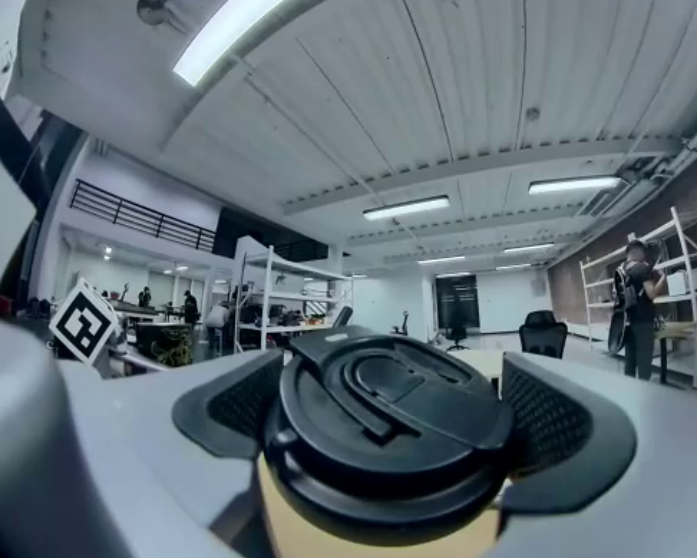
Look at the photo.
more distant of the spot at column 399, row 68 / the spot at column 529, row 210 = the spot at column 529, row 210
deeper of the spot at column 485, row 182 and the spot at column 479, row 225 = the spot at column 479, row 225
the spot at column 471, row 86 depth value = 1.06 meters
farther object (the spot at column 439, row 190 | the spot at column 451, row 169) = the spot at column 439, row 190
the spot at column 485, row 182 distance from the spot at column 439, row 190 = 0.63 meters
